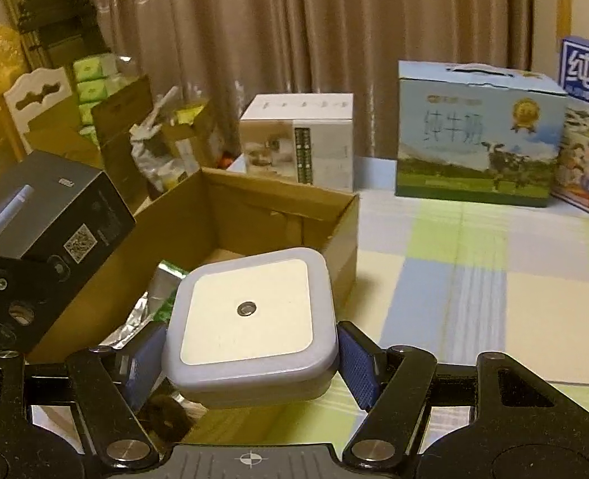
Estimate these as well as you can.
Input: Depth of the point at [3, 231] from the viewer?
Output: 168 millimeters
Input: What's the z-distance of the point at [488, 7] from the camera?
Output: 1167 millimeters
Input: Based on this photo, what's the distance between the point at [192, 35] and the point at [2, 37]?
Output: 789 millimeters
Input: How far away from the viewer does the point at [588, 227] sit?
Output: 575 millimeters
